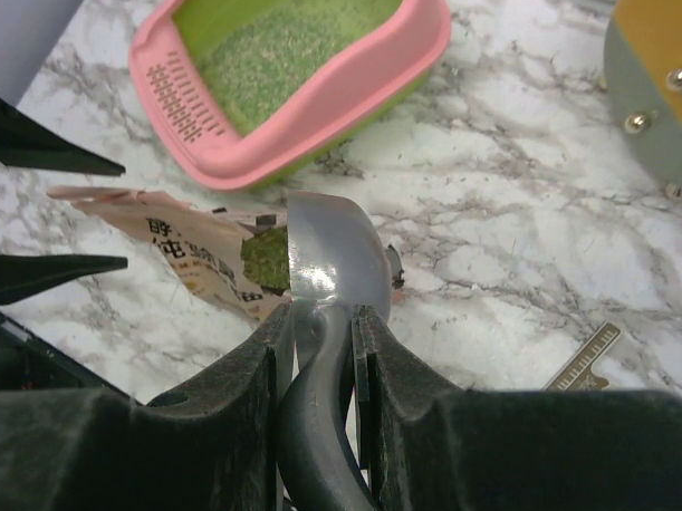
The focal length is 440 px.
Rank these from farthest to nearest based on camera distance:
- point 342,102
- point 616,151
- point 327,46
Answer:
point 327,46 > point 616,151 > point 342,102

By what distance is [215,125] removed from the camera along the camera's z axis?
510 millimetres

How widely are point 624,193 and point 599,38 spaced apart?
0.206 m

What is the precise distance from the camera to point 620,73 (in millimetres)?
466

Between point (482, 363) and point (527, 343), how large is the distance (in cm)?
5.4

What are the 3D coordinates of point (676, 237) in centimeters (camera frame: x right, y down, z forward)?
(37.5, -2.1, 48.2)

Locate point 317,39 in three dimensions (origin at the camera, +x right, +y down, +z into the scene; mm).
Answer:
(-32, -298, 604)

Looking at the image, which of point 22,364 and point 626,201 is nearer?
point 626,201

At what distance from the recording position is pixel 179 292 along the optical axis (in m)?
0.566

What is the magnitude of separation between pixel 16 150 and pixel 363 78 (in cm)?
32.1

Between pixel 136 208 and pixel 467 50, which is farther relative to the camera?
pixel 467 50

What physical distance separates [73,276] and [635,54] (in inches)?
21.10

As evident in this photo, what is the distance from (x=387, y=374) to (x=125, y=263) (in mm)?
269

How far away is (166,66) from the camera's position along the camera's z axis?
53.2cm

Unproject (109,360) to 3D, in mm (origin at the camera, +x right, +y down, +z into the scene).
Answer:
(-298, 136, 563)

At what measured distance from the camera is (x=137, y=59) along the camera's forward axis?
53.7cm

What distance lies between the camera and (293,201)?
0.574 ft

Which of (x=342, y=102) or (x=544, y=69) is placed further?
(x=544, y=69)

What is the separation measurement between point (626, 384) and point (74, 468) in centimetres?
55.2

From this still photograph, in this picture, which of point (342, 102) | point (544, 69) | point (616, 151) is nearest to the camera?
point (342, 102)

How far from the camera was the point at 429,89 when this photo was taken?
22.35 inches

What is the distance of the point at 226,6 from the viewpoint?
594 mm

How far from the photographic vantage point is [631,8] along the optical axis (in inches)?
16.56
